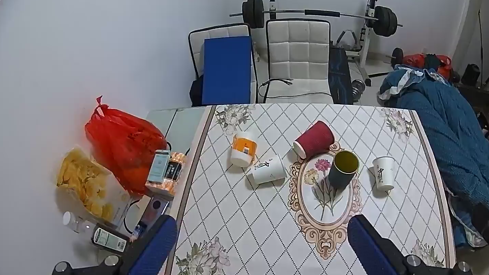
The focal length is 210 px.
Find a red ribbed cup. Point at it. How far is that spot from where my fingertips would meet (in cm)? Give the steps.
Where the fingertips would meet: at (260, 209), depth ~ 13.1 cm
Red ribbed cup: at (317, 139), depth ~ 61.3 cm
Ahead = object depth - fingertip depth = 61.3 - 13.1 = 48.2 cm
Right of the fingertips ~ 17.0 cm
Down from the fingertips ~ -8.0 cm
Total distance = sqrt(ahead**2 + right**2 + down**2) = sqrt(48.2**2 + 17.0**2 + (-8.0)**2) = 51.7 cm
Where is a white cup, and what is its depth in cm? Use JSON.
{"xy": [383, 165], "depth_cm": 54.6}
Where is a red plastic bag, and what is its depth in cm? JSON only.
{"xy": [126, 142], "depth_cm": 56.7}
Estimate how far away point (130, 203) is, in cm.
61.8
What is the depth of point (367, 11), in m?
1.571
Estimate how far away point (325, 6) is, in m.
1.753
